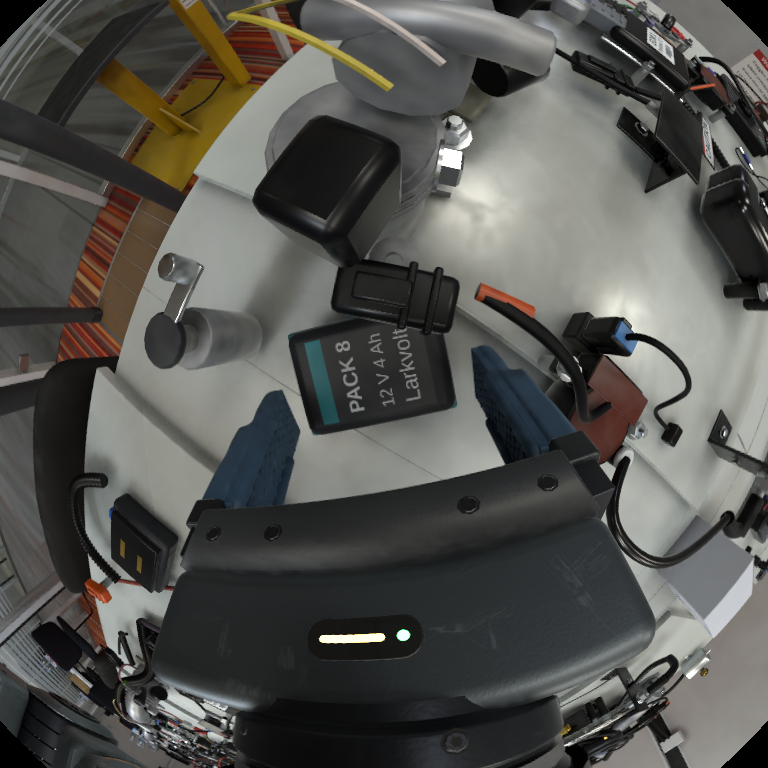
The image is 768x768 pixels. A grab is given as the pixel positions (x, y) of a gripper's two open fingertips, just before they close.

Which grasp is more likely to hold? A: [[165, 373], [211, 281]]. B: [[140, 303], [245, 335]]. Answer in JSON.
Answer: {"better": "B", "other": "finger_hits_object"}

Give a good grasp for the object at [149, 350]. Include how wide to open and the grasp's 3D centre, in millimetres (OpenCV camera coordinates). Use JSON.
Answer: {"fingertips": [[155, 304], [224, 326]], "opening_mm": 47, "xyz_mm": [-93, -33, 122]}

